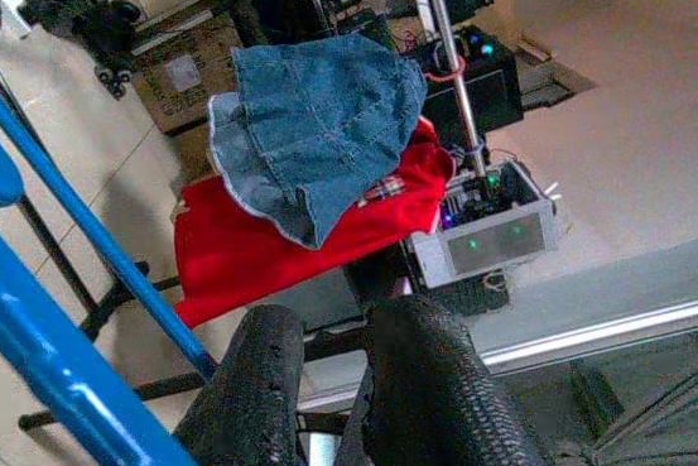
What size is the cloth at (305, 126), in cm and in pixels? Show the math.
Physical size ≈ 38.9 cm
Opposite edges: (263, 216), (349, 36)
Apparent size = √((349 - 263)² + (216 - 36)²) = 199 px
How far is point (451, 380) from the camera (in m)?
0.069
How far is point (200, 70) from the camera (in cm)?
151.1
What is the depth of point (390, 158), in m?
0.860
